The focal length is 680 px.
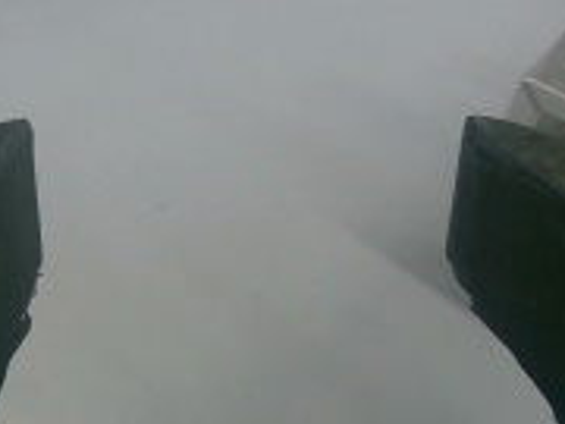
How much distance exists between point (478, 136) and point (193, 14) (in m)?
0.211

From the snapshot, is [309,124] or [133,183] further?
[309,124]

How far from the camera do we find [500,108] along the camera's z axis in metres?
0.264

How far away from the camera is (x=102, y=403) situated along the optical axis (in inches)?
7.34

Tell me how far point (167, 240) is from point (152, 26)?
108 mm

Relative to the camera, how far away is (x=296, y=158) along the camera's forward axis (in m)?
0.243

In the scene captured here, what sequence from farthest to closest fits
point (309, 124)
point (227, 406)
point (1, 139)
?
point (309, 124) > point (227, 406) > point (1, 139)

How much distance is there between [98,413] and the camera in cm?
18.5

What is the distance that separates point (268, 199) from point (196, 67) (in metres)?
0.070

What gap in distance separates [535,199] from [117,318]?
14.3cm

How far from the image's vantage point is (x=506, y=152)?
0.094 m

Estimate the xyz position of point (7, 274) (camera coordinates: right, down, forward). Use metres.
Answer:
(-0.035, 0.008, 0.084)

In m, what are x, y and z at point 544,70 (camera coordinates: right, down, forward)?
(0.062, -0.034, 0.170)

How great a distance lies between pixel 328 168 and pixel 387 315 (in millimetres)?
58

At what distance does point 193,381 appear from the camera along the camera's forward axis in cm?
19.3

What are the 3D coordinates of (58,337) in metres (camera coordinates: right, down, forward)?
(-0.066, 0.037, 0.196)

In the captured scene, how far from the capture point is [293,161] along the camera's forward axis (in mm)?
242

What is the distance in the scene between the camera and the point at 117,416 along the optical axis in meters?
0.185

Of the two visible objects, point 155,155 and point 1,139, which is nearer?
point 1,139

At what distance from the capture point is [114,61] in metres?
0.266

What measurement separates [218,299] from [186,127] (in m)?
0.072

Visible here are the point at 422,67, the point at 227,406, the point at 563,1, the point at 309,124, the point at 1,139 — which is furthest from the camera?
the point at 563,1
